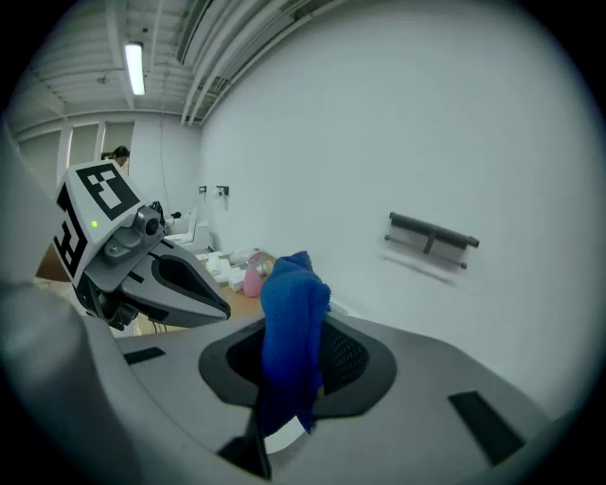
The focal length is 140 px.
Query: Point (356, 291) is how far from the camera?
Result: 62.3 centimeters
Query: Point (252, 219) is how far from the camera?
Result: 114.7 centimeters
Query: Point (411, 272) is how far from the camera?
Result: 46.1 centimeters
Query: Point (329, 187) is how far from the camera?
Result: 64.6 centimeters
